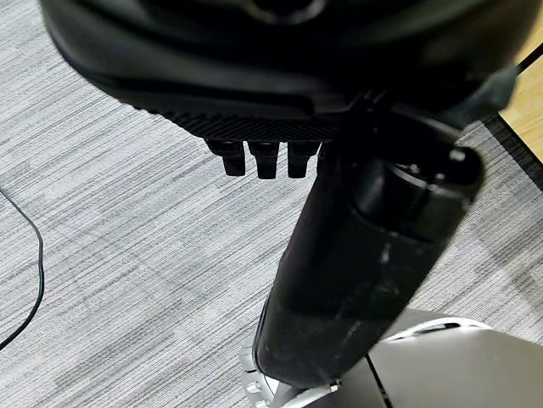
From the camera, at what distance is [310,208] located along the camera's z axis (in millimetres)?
67

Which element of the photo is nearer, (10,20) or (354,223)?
(354,223)

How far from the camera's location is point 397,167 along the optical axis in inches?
1.95

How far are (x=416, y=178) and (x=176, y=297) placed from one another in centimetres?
64.0

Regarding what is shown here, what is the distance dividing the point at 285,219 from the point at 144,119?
18.05 inches

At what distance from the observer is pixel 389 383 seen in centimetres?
14.1

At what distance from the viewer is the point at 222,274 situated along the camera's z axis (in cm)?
60.5

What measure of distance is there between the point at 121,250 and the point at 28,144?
39.1cm

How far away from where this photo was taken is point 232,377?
56.1 centimetres

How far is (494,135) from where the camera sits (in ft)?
2.175

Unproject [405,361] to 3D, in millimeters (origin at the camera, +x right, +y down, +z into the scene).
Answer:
(76, 91, 160)

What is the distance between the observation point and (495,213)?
2.054ft

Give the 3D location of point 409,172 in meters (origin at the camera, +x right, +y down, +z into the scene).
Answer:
(0.024, -0.008, 0.049)

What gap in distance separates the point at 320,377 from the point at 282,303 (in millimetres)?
41

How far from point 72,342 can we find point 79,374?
70 millimetres

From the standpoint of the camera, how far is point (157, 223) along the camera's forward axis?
24.75 inches

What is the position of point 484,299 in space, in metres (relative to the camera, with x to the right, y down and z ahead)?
(0.460, 0.193, 0.588)

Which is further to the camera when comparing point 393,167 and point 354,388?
point 354,388

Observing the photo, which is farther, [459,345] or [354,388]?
[459,345]

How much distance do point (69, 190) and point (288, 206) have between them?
21.37 inches

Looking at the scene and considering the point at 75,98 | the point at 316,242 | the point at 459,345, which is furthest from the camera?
the point at 75,98

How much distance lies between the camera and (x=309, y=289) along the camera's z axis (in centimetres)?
7.0

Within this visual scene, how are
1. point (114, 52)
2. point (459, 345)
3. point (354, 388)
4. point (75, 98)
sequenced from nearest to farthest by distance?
1. point (114, 52)
2. point (354, 388)
3. point (459, 345)
4. point (75, 98)
